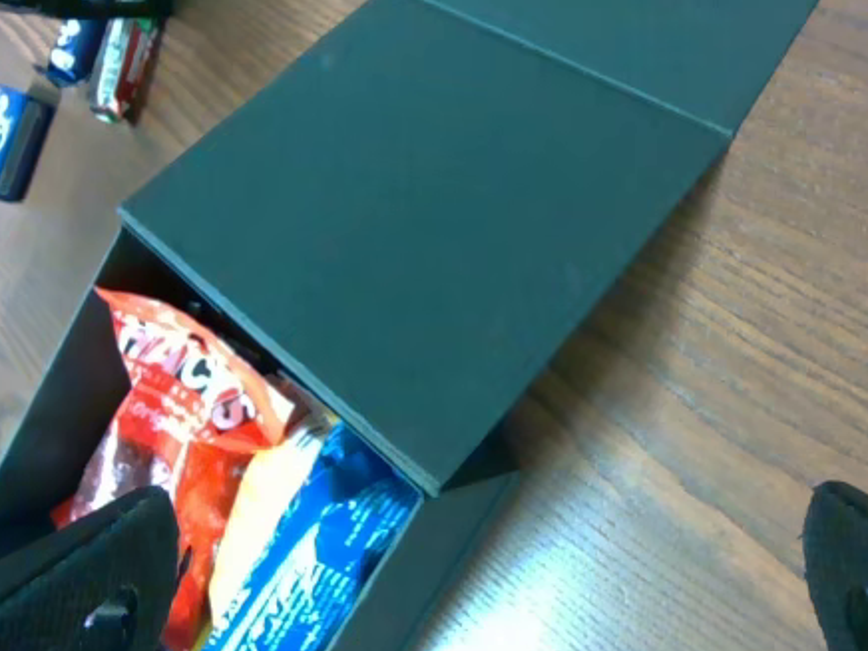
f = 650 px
Do I correct left or right to get aligned with the lid seen at 405,216?
Options: right | left
left
Where along the depth axis is the lid seen at 405,216, counting from the camera?
Options: 5.6 centimeters | 12.2 centimeters | 26.7 centimeters
26.7 centimeters
